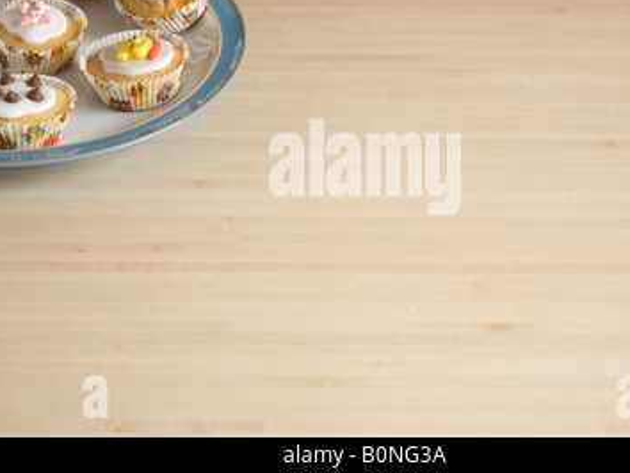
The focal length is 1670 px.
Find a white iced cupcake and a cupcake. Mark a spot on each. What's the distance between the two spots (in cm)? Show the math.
White iced cupcake: pixel (36, 34), depth ~ 108.0 cm
Cupcake: pixel (134, 68), depth ~ 104.9 cm
Offset across the image ~ 7.2 cm
Depth offset = 108.0 - 104.9 = 3.1 cm
Straight-line distance = sqrt(offset across the image**2 + depth offset**2) = sqrt(7.2**2 + 3.1**2) = 7.8 cm
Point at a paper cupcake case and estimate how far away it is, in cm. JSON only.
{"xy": [134, 88], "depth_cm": 104.6}
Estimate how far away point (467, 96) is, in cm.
111.5
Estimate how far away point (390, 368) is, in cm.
93.6
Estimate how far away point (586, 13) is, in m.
1.205
